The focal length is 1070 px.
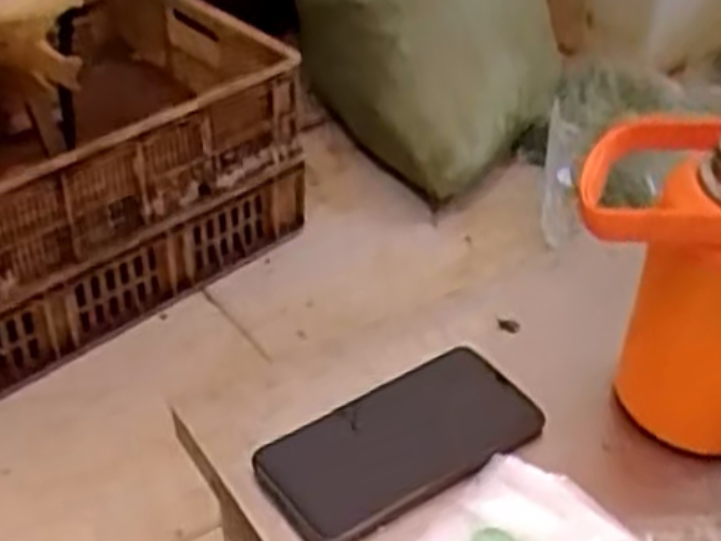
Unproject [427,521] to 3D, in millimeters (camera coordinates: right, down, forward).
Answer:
(35, 130, 548)

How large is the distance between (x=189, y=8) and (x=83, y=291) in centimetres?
48.1

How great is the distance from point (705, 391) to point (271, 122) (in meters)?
0.940

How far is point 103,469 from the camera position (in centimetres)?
121.0

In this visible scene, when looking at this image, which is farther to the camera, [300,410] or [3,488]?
[3,488]

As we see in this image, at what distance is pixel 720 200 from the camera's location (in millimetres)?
510

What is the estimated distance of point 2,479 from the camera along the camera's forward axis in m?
1.202

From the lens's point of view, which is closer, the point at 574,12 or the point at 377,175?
the point at 377,175

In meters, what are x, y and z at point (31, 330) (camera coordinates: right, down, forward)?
(-0.381, 0.070, 1.260)

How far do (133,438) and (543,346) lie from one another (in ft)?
2.297

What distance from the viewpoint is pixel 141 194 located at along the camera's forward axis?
4.159ft

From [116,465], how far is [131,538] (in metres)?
0.112

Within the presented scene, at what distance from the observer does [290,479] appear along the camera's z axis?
1.881ft

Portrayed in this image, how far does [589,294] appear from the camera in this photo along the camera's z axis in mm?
673

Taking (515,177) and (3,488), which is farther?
(515,177)

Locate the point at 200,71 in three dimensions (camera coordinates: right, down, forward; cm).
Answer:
(-22.4, -28.1, 153.5)

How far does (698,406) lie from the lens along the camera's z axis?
0.571m

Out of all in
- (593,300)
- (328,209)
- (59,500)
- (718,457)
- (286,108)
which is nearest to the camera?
(718,457)

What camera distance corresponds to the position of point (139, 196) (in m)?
1.265

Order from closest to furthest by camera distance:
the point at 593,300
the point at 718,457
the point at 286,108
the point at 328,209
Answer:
the point at 718,457 → the point at 593,300 → the point at 286,108 → the point at 328,209

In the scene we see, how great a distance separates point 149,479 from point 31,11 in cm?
51.9

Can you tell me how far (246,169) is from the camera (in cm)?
138.9

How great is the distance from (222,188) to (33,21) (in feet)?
1.005
